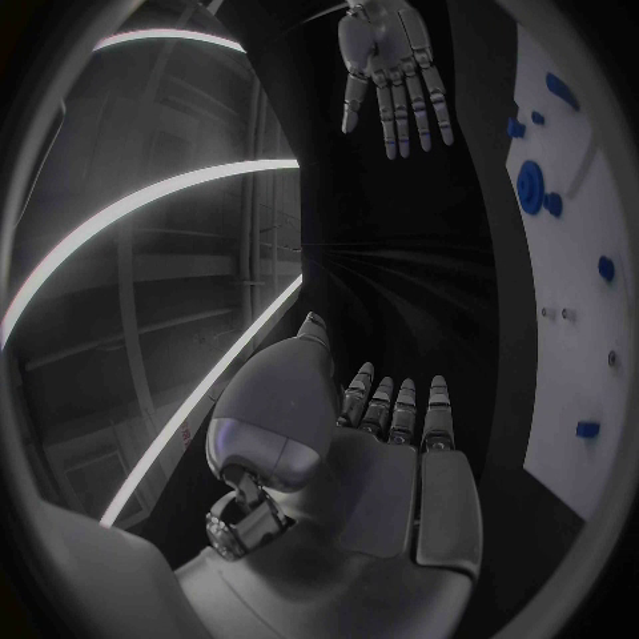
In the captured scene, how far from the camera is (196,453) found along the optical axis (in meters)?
0.633

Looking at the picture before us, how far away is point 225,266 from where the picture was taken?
2.033 meters

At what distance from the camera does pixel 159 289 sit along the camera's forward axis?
4.705 ft

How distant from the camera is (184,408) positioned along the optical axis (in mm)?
1085

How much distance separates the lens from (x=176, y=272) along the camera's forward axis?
1485 mm

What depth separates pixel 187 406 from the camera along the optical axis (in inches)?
43.37

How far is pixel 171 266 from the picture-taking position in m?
1.425
